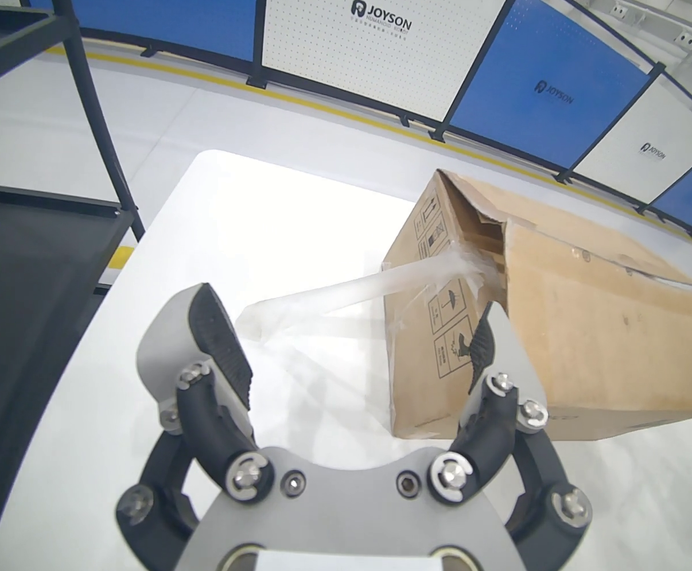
Question: From where this photo was taken, how far away is point (x=198, y=105) in centimetres? No need to be exact. Spell it out.
Answer: One hundred fifty-six centimetres.

Question: I want to know how far point (x=274, y=81) is from the camera. In centimetres, please. No need to be exact. Spell it out.
Answer: One hundred ninety-four centimetres.

Question: How far into the scene is point (x=220, y=319), counting from the camera in centimetres? No need to be exact. Spell it out.
Answer: Ten centimetres.

Question: Please tell me the depth of point (x=559, y=443) as seen from the camera. In centimetres, please. No need to be exact. Spell it out.
Answer: Thirty-two centimetres.

Question: From the camera's point of view, how much farther is point (x=613, y=41) than point (x=552, y=505) in centimetres? No need to be exact. Spell it out.
Answer: One hundred sixty centimetres.

Question: What's the camera depth reading for point (x=200, y=86) in centimetres? No need to be exact. Spell it out.
Answer: One hundred sixty-eight centimetres.

